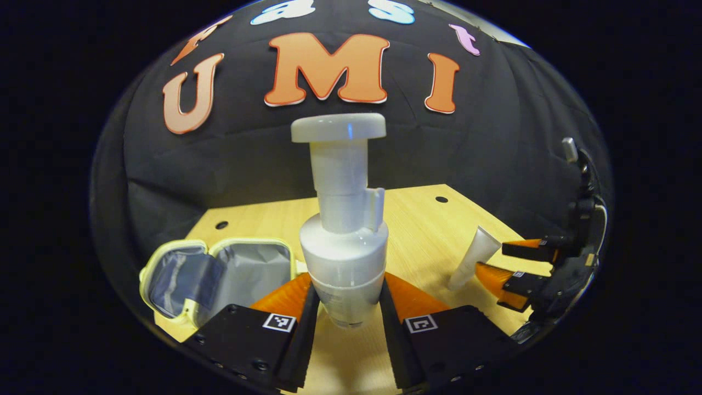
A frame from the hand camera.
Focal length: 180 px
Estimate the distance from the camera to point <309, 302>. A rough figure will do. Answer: 4 inches
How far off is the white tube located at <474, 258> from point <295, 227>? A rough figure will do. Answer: 20 inches
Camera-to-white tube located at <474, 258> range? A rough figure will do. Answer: 10 inches
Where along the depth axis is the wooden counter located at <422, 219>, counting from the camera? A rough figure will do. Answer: 23 inches
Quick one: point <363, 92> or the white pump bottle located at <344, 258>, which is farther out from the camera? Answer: Point <363, 92>
